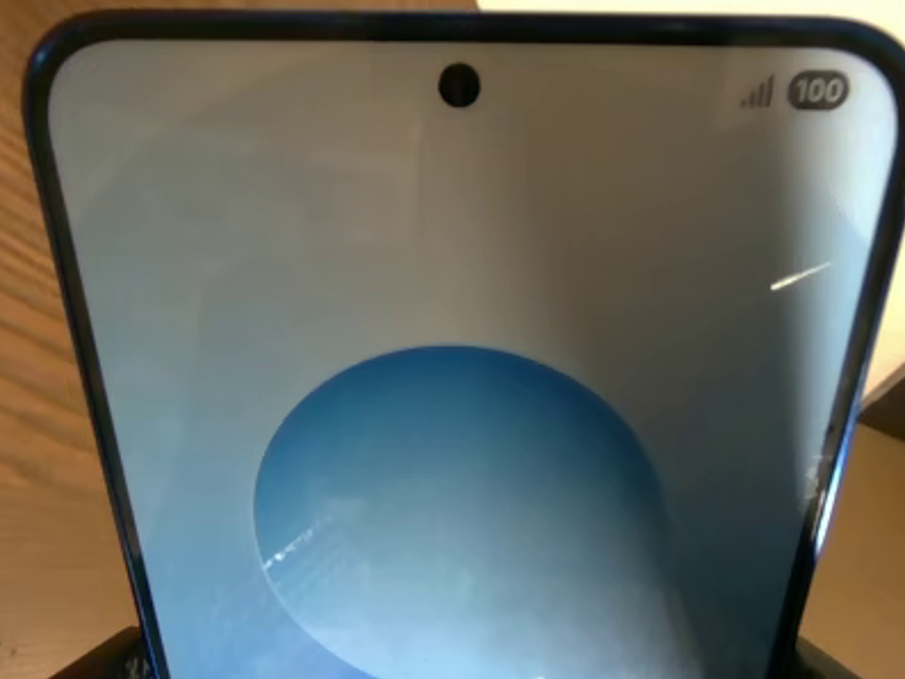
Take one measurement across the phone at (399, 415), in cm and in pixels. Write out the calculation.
Physical size ≈ 7.4 cm
Edge pixels: (94, 415), (851, 415)
Apparent size = 851 − 94 = 757 px
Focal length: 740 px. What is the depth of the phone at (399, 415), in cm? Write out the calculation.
Depth = focal length × physical size / apparent size = 740 × 7.4 / 757 = 7.2 cm
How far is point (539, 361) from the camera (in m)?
0.07
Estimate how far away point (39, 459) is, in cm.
31.7
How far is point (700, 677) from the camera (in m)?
0.08
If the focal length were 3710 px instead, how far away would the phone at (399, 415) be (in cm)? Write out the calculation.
Depth = focal length × physical size / apparent size = 3710 × 7.4 / 757 = 36.3 cm
